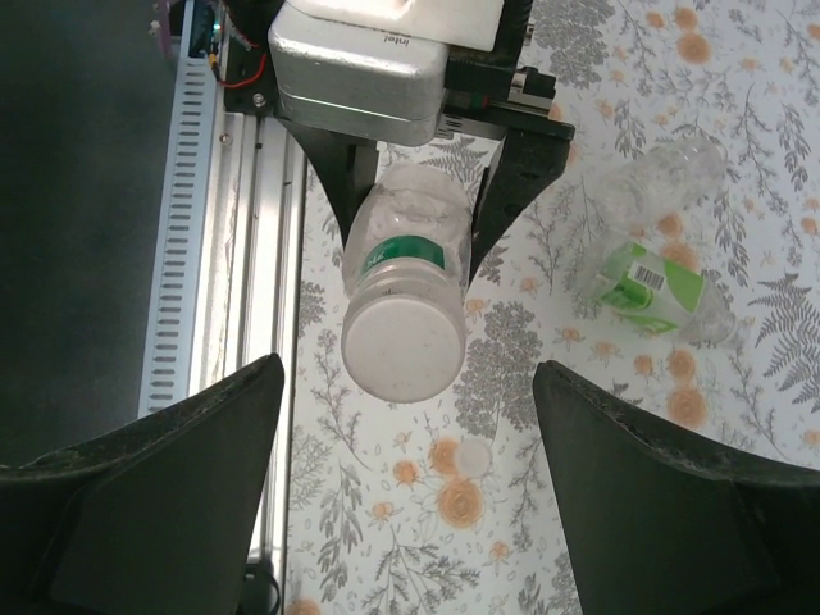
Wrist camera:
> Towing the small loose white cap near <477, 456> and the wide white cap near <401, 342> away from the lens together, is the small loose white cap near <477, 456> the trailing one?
no
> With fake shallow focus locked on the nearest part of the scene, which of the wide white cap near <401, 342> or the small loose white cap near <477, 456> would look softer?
the small loose white cap
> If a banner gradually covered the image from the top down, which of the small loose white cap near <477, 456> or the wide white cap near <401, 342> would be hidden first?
the wide white cap
